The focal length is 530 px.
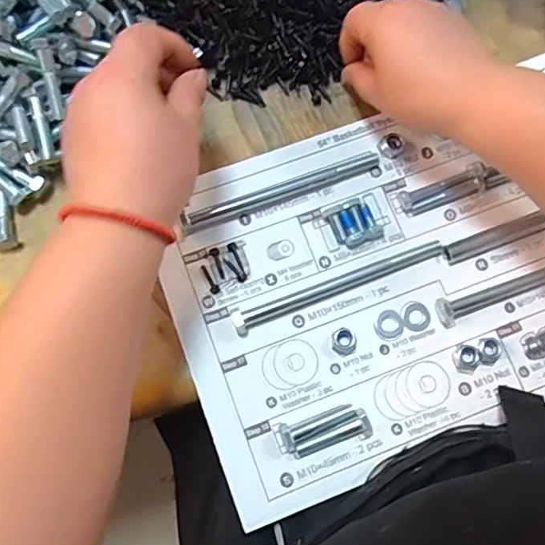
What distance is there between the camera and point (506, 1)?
1.400ft

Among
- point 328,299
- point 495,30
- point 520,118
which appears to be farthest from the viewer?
point 495,30

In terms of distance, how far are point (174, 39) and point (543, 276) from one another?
0.292 meters

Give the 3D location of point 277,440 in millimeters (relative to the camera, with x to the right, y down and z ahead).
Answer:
(3, 111, 345)

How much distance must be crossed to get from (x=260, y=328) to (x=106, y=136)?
16.2 cm

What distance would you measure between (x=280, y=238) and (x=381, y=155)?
97 millimetres

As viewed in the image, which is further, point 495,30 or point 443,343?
point 495,30

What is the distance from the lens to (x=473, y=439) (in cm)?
32.7

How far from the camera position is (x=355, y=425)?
33.8 cm

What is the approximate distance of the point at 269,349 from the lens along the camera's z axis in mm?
360

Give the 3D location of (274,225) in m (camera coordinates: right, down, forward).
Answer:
(0.001, -0.034, 0.380)

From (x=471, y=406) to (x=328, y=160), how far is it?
200mm

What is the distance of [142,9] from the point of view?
39.0 cm

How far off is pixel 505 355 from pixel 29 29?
38.8 cm

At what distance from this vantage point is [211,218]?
379mm

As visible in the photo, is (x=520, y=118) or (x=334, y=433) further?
(x=334, y=433)

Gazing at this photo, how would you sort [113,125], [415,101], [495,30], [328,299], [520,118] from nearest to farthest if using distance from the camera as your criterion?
[113,125] < [520,118] < [415,101] < [328,299] < [495,30]

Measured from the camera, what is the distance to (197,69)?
324mm

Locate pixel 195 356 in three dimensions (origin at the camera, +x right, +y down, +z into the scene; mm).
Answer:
(-52, 56, 356)

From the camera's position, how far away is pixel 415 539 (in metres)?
0.222

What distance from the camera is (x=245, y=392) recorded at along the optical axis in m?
0.352

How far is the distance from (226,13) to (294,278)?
7.65 inches

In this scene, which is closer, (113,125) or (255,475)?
(113,125)
